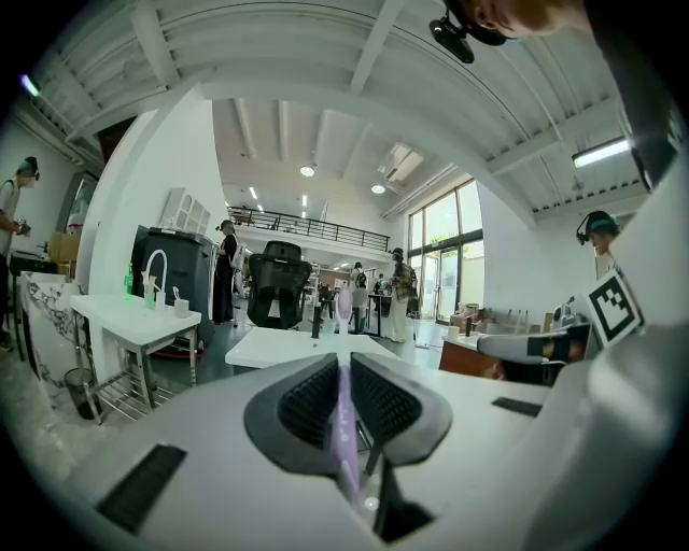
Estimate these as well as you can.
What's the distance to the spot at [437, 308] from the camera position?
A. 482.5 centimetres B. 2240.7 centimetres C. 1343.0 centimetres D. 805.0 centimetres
A.
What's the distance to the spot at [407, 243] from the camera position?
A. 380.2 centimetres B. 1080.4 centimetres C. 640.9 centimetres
C.
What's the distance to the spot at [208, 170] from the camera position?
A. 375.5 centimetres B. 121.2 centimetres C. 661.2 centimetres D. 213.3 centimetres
D.
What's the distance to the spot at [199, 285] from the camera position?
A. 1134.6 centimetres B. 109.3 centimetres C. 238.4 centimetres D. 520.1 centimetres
B.
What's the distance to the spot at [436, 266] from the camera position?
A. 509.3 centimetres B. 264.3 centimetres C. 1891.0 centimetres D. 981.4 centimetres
A.
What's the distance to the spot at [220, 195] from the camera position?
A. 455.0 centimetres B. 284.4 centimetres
B.
